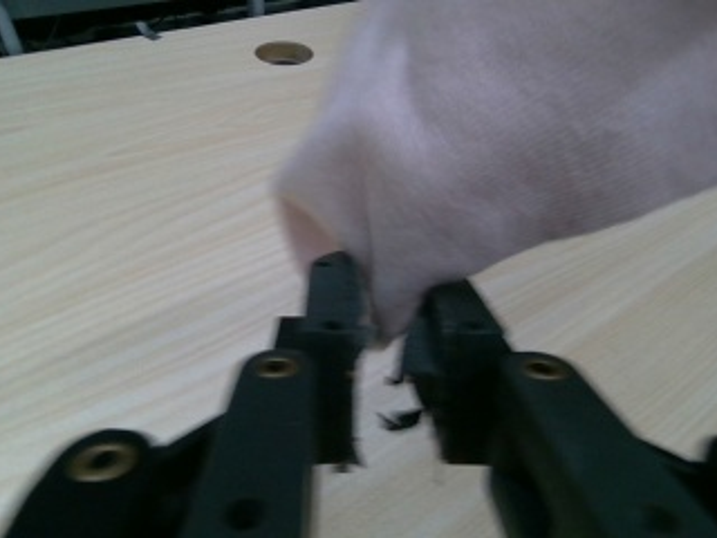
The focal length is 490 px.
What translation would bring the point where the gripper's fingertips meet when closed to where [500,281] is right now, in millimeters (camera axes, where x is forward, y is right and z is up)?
(134, 66, 1)

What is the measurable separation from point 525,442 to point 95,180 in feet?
0.917

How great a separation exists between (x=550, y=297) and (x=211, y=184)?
19.4 centimetres

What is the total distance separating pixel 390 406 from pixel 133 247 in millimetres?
148

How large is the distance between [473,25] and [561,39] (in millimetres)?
14

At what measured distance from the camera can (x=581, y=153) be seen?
0.081 metres

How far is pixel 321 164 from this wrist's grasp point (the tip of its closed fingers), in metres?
0.034

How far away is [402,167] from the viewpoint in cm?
8.9

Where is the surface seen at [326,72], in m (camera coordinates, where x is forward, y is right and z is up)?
(0.393, -0.027, 0.159)

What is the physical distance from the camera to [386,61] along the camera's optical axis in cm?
9.2

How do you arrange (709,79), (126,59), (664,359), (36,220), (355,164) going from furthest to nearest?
(126,59) > (36,220) > (664,359) > (355,164) > (709,79)

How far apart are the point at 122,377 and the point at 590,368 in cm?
19.7

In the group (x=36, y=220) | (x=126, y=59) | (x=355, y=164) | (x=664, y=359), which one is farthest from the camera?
(x=126, y=59)

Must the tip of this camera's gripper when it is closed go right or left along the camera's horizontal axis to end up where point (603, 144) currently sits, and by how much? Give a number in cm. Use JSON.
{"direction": "right", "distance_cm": 3.5}

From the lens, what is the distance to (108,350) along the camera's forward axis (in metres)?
0.197

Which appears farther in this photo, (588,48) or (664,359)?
(664,359)

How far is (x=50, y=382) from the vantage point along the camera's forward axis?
18.5cm

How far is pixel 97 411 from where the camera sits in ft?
0.588

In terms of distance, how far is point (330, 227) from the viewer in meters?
0.113

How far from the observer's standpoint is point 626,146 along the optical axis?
79 mm

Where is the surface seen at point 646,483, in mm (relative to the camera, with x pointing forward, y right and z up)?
(53, 31, -23)

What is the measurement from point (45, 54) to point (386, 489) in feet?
1.353

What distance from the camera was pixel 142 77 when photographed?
1.190ft

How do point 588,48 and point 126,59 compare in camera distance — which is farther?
point 126,59

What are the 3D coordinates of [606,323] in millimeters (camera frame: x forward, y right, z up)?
(235, 117, -26)

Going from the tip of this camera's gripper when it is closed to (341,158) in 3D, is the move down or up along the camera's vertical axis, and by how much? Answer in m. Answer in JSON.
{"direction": "up", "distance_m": 0.030}

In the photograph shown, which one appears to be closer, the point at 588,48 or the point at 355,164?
the point at 588,48
